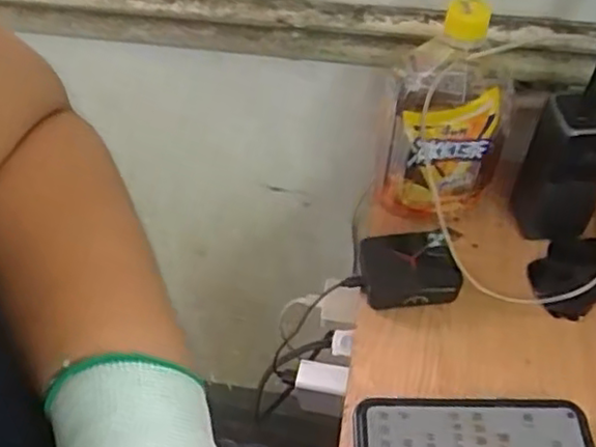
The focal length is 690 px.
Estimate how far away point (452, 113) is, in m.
0.513
